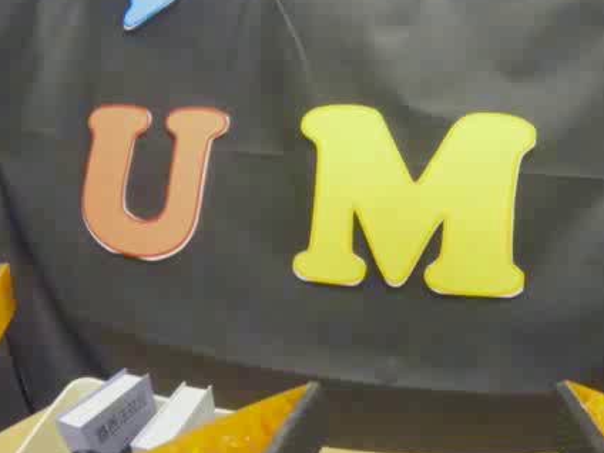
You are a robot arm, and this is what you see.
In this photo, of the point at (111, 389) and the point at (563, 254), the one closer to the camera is the point at (111, 389).
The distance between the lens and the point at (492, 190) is 0.628 m.
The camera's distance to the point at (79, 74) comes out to 0.821 m.
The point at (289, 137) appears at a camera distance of 0.736 m.
